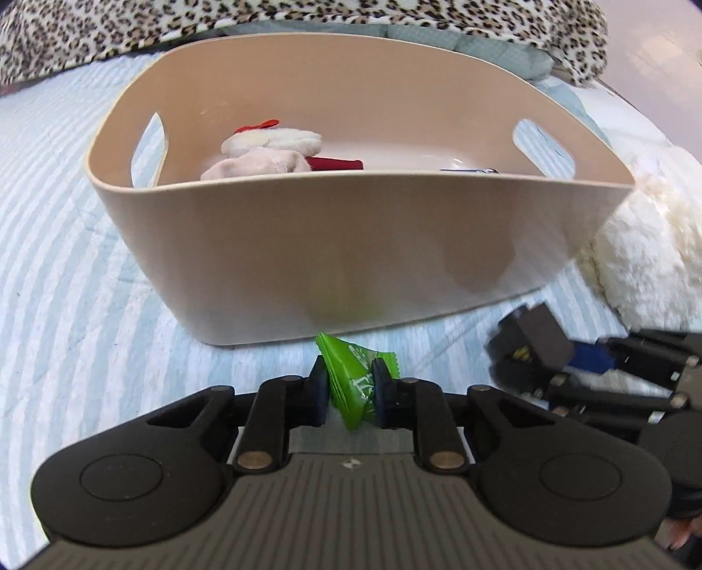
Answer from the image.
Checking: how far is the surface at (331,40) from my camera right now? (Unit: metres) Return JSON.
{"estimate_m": 0.202}

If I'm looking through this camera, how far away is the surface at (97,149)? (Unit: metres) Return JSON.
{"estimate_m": 0.083}

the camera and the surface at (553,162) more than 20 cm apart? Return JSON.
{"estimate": true}

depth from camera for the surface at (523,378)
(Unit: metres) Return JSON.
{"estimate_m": 0.150}

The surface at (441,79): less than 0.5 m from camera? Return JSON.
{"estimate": true}

